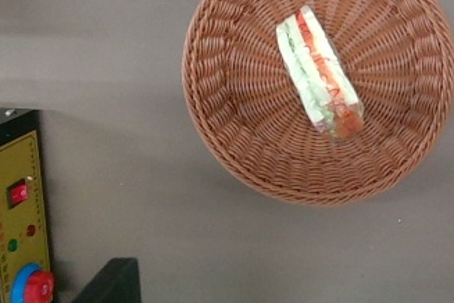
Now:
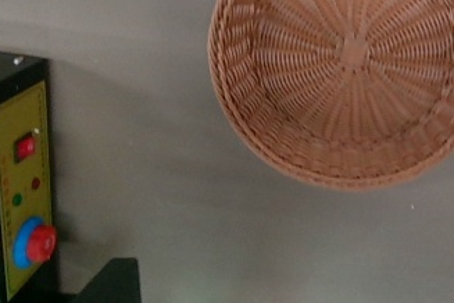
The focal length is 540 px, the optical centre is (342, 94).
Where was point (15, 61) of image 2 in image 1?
[7, 113]
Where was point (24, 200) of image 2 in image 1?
[20, 246]
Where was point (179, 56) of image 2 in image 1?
[160, 94]
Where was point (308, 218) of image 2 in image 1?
[299, 243]
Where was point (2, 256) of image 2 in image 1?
out of view
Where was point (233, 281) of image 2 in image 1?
out of view
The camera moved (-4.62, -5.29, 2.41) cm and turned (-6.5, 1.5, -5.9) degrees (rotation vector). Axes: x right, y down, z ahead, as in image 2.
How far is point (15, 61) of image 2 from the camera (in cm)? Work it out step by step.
Same point in image 1: (7, 113)
Lens distortion: small
Without the rotation = (7, 113) rotated by (6.5, -1.5, 5.9) degrees = (-12, 15)
Disparity in y = 15 - 61 = -46 px
Pixels from centre = 15 - 94 = -79 px
Depth = (focal length * move down - pixels from centre * move ahead) / disparity = (540 * (-5.29) - (-79) * 2.41) / (-46) = (-2856.6 - (-190.39)) / (-46) = -2666.21 / (-46) = 58.0 cm
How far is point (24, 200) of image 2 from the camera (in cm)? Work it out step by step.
Same point in image 1: (20, 246)
Lens distortion: small
Without the rotation = (20, 246) rotated by (6.5, -1.5, 5.9) degrees = (-3, 150)
Disparity in y = 150 - 200 = -50 px
Pixels from centre = 150 - 94 = 56 px
Depth = (focal length * move down - pixels from centre * move ahead) / disparity = (540 * (-5.29) - 56 * 2.41) / (-50) = (-2856.6 - 134.96) / (-50) = -2991.56 / (-50) = 59.8 cm
